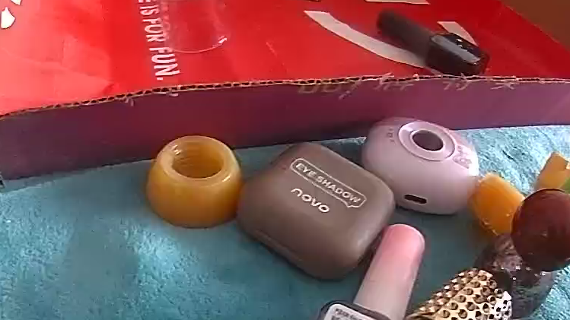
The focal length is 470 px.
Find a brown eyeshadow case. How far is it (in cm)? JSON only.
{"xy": [313, 207], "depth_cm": 15.8}
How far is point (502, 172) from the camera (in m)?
0.207
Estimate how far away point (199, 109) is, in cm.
16.9
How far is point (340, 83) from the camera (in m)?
0.170
